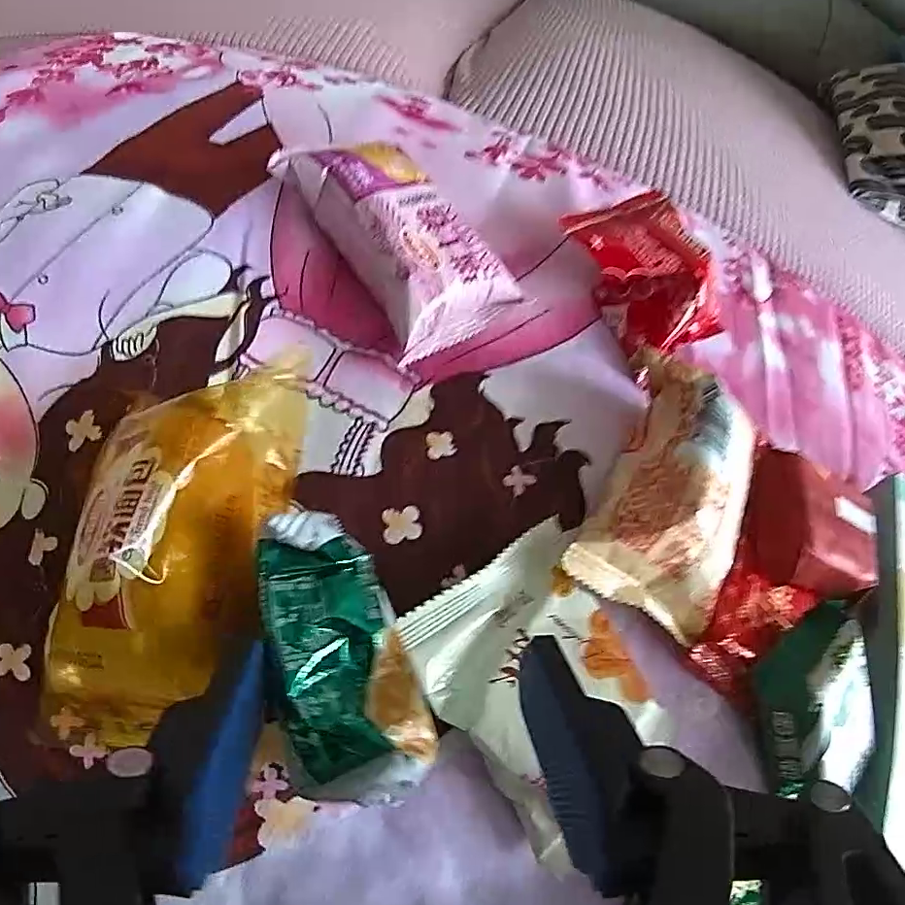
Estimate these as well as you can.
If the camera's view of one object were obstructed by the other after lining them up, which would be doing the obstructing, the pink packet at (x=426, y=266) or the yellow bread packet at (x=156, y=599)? the yellow bread packet
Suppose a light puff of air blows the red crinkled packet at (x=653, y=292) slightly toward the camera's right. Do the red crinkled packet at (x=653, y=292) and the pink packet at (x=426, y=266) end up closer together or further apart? further apart
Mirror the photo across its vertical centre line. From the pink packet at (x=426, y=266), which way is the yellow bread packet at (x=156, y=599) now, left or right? right
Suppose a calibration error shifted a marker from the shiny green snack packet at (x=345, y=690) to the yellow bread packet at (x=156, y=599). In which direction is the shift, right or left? left
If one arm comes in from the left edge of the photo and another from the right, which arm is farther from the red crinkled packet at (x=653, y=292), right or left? left
